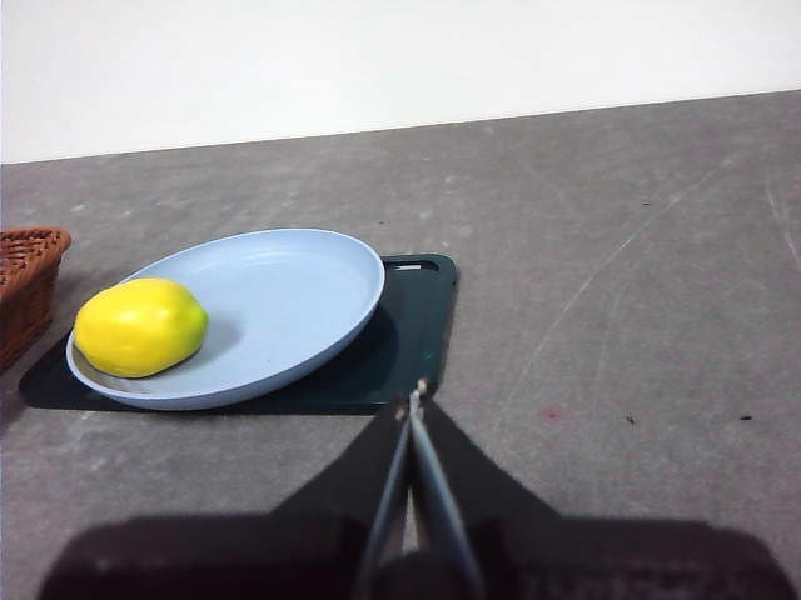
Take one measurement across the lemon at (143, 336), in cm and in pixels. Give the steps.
Real size ≈ 5.8 cm
Edges: (122, 283), (158, 372)
Apparent size = sqrt((158 - 122)^2 + (372 - 283)^2) = 96 px
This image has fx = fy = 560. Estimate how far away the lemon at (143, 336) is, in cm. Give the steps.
Distance from the camera = focal length * real size / apparent size = 560 * 5.8 / 96 = 33.8 cm
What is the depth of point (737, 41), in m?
0.653
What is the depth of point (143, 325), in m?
0.318
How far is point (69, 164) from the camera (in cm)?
82.2
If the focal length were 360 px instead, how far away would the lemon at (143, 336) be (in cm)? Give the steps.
Distance from the camera = focal length * real size / apparent size = 360 * 5.8 / 96 = 21.8 cm
